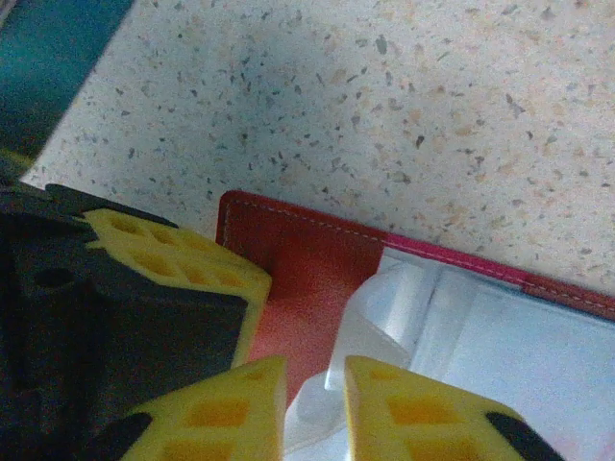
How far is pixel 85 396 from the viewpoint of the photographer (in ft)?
0.26

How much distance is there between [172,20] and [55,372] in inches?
4.33

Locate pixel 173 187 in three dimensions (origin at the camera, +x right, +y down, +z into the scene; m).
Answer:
(-0.050, -0.017, 0.140)

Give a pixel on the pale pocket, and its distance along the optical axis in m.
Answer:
(519, 356), 0.113 m

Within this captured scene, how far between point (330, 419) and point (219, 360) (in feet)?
0.18

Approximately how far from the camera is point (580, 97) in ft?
0.32

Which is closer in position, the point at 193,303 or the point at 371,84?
the point at 193,303

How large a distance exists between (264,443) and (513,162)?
96 millimetres

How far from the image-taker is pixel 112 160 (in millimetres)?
145

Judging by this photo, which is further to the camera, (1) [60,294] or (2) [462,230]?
(2) [462,230]

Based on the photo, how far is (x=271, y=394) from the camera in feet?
0.23

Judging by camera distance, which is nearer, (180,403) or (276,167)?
(180,403)

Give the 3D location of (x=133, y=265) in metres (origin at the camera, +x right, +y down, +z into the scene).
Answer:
(-0.038, 0.007, 0.082)

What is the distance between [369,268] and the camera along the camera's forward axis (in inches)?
4.87

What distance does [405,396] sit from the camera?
0.07 meters

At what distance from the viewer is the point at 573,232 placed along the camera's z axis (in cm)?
10.6

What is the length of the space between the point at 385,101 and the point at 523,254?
0.06 meters

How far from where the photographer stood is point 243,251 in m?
0.14
